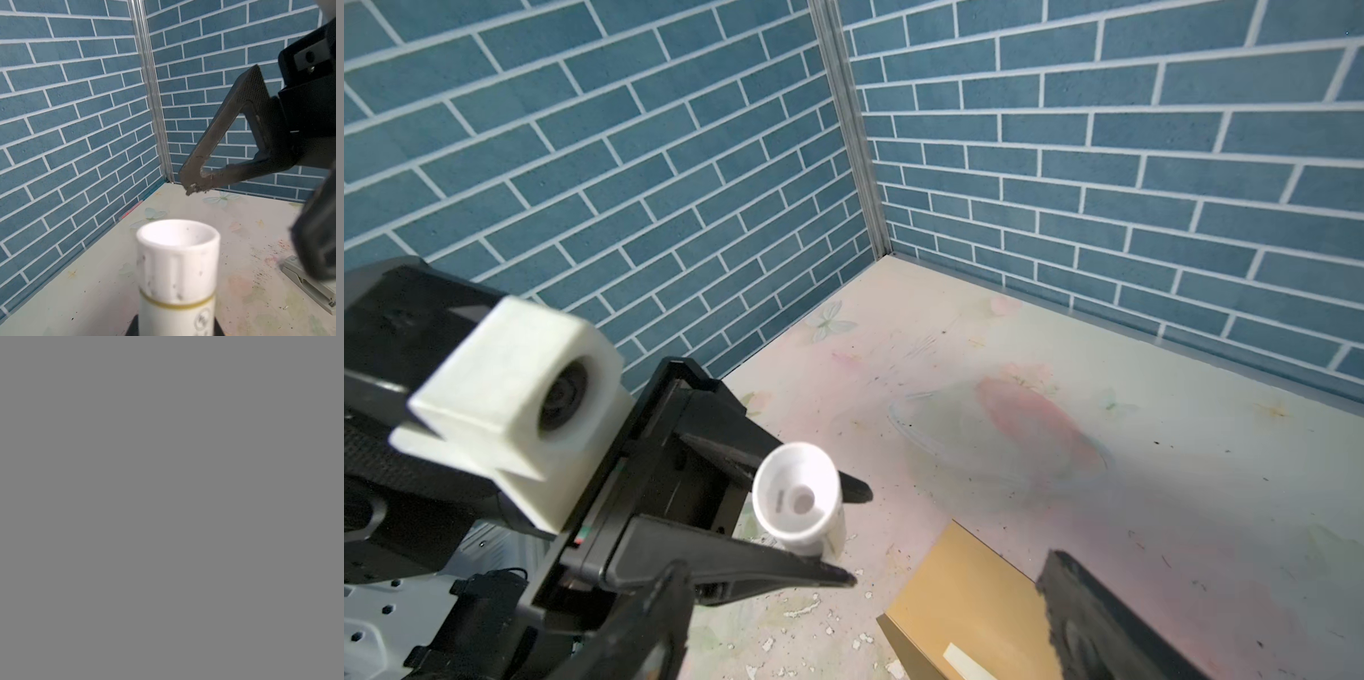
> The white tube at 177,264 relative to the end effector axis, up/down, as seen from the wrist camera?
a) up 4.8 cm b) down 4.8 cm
a
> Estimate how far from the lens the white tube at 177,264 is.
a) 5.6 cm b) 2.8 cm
a
